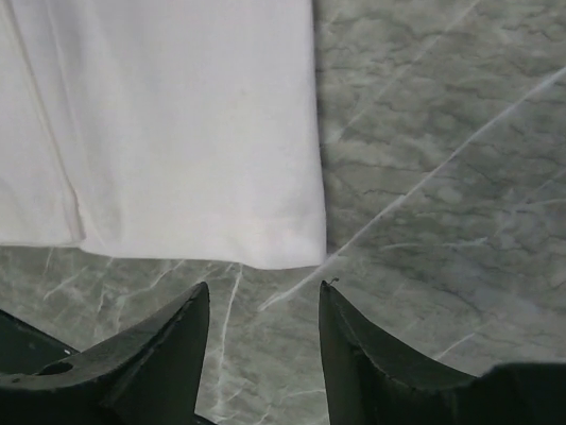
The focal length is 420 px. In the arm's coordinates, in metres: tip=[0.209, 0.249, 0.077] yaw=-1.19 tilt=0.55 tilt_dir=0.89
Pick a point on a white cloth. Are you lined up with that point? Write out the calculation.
White cloth: at (133, 123)
Going straight down, the gripper lands at: (305, 232)
Offset right in the picture ≈ -0.089 m
Offset up in the picture ≈ 0.050 m
Picture right, in the arm's axes = (cos(yaw), sin(yaw)) = (cos(-1.19), sin(-1.19)) = (0.372, -0.928)
Picture up, in the arm's axes = (-sin(yaw), cos(yaw)) = (0.928, 0.372)
Move = offset right × picture right + offset up × picture up = -0.089 × (0.372, -0.928) + 0.050 × (0.928, 0.372) = (0.013, 0.101) m
Target = tip + move = (0.209, 0.249) + (0.013, 0.101) = (0.222, 0.350) m
Distance to move = √(0.013² + 0.101²) = 0.102 m
Lined up (within 0.02 m)? 0.102 ≥ 0.02, so no
